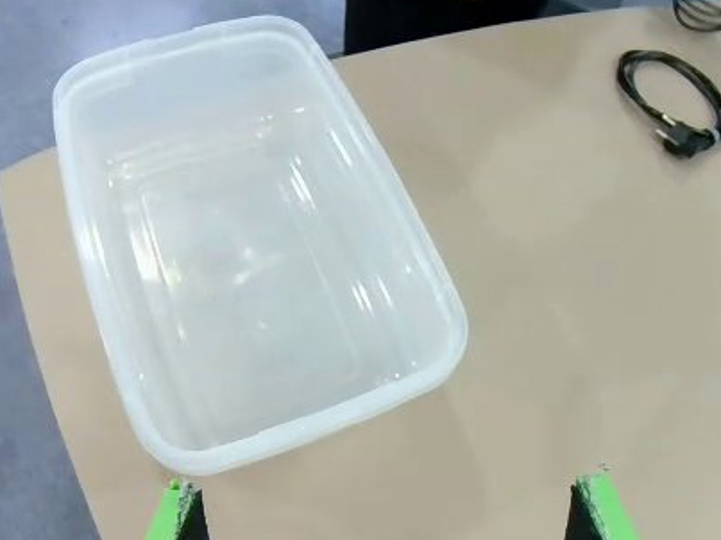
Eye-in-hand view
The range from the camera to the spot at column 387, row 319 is forty-nine centimetres.
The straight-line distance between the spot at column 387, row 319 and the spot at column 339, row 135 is fourteen centimetres.
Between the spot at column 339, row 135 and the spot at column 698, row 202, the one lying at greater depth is the spot at column 698, row 202.
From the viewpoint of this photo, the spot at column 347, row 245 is fifty-three centimetres away.
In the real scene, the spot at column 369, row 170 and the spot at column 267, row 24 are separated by sixteen centimetres, point to point.
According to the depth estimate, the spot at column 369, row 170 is forty-five centimetres from the camera.
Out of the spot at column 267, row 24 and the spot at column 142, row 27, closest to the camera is the spot at column 267, row 24.
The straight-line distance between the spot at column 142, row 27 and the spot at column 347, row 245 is one hundred seventy-three centimetres.
